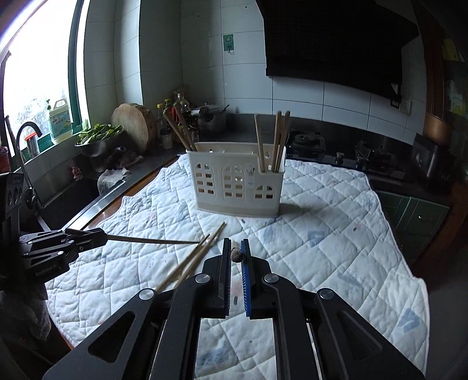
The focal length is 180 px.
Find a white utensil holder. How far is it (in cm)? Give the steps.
Position in the image: (230, 184)
Edges: (192, 177), (282, 181)
Apparent size = √((282 - 192)² + (181 - 177)²) = 90 px
True size ≈ 18.4 cm
Distance = focal length · true size / apparent size = 180 · 18.4 / 90 = 36.8 cm
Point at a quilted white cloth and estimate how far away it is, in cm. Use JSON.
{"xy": [330, 236], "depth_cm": 32.2}
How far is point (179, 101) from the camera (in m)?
0.834
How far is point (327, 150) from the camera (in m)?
0.852
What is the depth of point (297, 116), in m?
1.017
